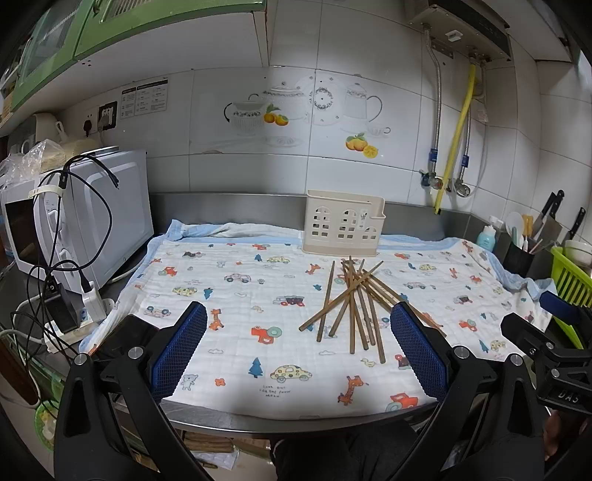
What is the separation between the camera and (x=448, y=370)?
57 millimetres

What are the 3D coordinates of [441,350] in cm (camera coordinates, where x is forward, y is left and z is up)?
(6.6, -5.4, -4.2)

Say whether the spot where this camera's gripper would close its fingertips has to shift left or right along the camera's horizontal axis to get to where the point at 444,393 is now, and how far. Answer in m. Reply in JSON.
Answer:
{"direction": "right", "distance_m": 0.050}

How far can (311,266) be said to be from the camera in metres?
0.495

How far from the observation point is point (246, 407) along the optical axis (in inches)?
7.87

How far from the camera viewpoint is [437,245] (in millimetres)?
656

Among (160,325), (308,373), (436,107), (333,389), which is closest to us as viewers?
(333,389)

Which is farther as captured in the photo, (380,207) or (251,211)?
(251,211)

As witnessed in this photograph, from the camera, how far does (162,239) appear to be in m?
0.529

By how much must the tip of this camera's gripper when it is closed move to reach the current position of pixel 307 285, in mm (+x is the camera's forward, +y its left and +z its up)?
(303, -18, -53)

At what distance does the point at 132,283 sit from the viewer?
345 mm

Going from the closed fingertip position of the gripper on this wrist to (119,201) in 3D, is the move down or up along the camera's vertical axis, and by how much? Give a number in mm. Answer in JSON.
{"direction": "up", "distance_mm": 115}

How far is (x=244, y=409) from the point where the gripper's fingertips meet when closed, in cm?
18.0

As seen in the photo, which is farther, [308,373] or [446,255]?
[446,255]

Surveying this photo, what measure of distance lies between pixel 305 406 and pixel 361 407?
67 mm

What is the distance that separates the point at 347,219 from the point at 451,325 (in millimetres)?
322

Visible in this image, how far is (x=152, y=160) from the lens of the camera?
20.89 inches

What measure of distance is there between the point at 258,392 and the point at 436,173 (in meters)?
0.710

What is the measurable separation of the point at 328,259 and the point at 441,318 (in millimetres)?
289

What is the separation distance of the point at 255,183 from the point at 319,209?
0.678 feet

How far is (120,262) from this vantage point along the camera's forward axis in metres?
0.390

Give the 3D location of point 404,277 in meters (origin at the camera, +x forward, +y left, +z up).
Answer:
(0.477, -0.242, -0.087)

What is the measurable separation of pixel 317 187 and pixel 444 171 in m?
0.439

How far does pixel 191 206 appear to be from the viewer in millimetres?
577

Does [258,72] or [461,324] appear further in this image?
[258,72]

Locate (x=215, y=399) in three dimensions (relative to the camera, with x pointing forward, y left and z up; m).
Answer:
(0.203, 0.095, -0.184)

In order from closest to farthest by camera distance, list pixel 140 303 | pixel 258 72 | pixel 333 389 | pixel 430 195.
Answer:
pixel 333 389 < pixel 140 303 < pixel 258 72 < pixel 430 195
